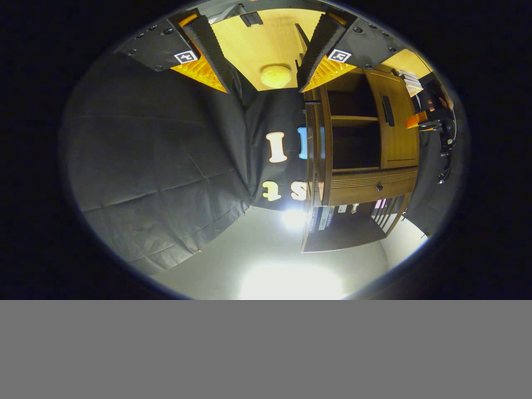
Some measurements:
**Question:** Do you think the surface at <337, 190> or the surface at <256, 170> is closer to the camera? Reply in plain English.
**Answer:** The surface at <337, 190>, it seems.

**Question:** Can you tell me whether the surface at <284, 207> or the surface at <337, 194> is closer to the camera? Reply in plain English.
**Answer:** The surface at <337, 194> sits closer.

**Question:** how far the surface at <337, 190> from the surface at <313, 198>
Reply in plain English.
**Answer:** My estimate is 42mm.

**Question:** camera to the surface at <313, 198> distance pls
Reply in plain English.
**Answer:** It's 186mm away.

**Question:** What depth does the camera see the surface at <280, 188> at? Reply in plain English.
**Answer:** About 564mm.

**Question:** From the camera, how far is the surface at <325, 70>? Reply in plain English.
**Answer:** Roughly 79mm.

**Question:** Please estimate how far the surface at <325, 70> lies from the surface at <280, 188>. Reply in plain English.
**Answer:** roughly 560mm

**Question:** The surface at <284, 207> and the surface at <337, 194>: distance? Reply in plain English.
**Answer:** Best guess: 464mm.

